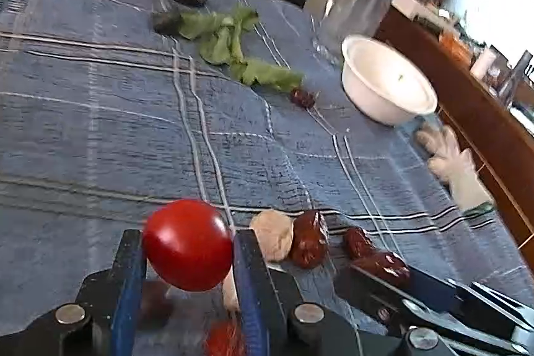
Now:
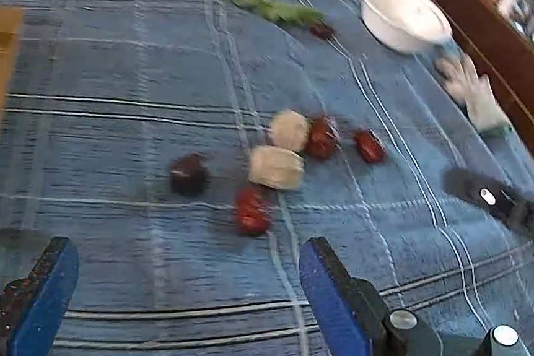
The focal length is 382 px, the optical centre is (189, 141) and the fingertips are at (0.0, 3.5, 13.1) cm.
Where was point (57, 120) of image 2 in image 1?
out of view
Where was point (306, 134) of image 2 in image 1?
[291, 238]
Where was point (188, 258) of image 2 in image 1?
out of view
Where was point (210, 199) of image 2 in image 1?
[174, 334]
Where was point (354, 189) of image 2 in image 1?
[343, 305]
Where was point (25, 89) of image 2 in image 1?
out of view
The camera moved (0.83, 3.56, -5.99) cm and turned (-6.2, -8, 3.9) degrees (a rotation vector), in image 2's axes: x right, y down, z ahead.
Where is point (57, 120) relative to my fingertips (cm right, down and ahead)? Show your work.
Same point in image 1: out of view, so can't triangulate
Depth by eye ≈ 24.5 cm
Right of the camera ≈ -8.9 cm
Down from the camera ≈ -1.4 cm
Offset = (right, down, depth) - fingertips = (-8.9, -1.4, 24.5) - (0.0, 3.5, 13.1) = (-8.9, -4.9, 11.4) cm
Between the fingers? no
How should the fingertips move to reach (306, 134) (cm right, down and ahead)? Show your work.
Same point in image 1: (291, 238)
Lens distortion: too large to triangulate
Depth by eye ≈ 26.7 cm
Right of the camera ≈ 8.5 cm
Down from the camera ≈ -0.5 cm
Offset = (right, down, depth) - fingertips = (8.5, -0.5, 26.7) - (0.0, 3.5, 13.1) = (8.5, -4.0, 13.6) cm
Between the fingers? no
